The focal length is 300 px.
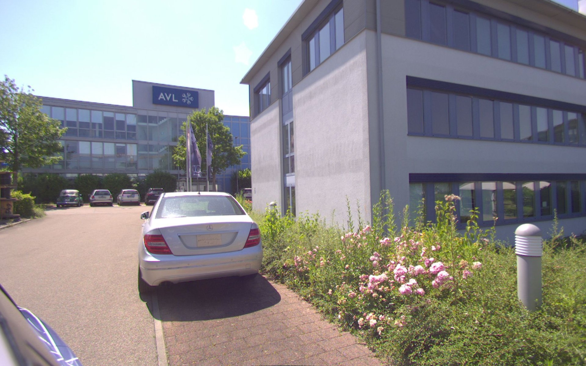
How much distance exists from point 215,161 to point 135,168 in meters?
11.7

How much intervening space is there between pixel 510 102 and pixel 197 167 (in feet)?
57.3

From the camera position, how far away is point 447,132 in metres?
11.2

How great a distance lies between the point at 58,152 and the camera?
27.9 meters

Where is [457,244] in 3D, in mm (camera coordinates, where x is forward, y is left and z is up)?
(10637, -5890, -2128)

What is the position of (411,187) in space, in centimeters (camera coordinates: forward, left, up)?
(1011, -408, -18)

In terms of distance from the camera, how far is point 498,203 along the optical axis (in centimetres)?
1198

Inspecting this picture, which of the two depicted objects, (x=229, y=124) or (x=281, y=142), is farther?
(x=229, y=124)

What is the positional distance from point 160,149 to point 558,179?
4002 centimetres

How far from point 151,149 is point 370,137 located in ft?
135

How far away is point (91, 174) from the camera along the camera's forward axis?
3492 centimetres

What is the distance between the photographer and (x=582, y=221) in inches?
549

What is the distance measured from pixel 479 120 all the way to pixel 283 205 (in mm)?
9624

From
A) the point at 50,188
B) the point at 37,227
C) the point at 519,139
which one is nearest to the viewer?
the point at 519,139

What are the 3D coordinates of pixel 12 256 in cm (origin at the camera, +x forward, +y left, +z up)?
(725, 657, -173)

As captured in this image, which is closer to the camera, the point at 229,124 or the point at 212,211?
the point at 212,211

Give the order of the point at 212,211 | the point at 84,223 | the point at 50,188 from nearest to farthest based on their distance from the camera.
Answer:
the point at 212,211 < the point at 84,223 < the point at 50,188

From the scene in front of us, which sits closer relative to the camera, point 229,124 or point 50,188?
point 50,188

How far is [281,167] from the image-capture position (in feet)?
54.0

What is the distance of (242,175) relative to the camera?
40.2m

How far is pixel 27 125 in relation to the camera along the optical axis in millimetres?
23765

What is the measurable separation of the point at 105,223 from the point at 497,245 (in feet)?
55.8

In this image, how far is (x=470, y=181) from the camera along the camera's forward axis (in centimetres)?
1117
